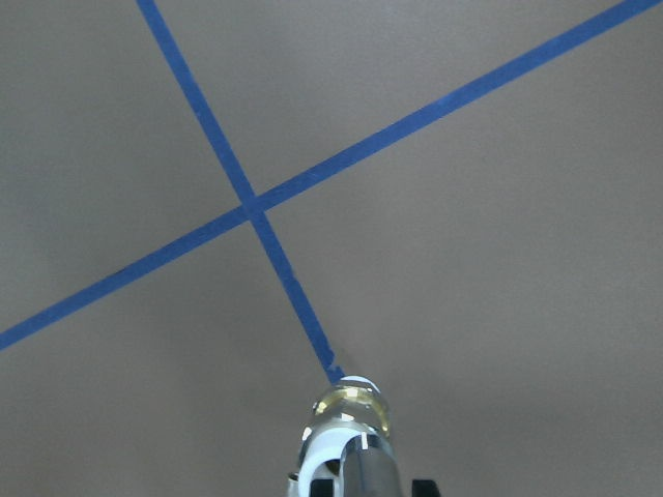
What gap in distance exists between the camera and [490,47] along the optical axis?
0.890 ft

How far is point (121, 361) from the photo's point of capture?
1.004 feet

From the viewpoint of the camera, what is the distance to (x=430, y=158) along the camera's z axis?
277 millimetres

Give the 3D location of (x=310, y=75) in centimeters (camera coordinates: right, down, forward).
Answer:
(-1.2, -10.3, 28.5)

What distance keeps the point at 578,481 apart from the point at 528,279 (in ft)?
0.389

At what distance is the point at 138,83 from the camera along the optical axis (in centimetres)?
29.9

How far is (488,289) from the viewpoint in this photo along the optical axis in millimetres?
275

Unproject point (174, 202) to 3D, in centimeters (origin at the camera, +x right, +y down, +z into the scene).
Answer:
(-9.7, -2.8, 29.9)

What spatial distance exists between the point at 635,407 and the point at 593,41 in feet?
0.670

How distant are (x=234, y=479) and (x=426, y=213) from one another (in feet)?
0.661

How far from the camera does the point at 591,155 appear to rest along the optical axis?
26.6 cm

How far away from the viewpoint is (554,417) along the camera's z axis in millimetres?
272

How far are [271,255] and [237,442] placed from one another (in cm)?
11.9

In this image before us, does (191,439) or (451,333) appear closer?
(451,333)

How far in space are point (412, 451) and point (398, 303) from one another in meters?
0.088

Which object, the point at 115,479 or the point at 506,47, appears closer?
the point at 506,47

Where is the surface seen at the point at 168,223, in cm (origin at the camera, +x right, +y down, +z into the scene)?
(-10.1, -1.6, 29.9)

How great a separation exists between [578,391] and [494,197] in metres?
0.119

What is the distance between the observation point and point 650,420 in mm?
265

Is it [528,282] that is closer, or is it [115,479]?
[528,282]

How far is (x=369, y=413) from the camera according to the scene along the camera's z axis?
23.4cm
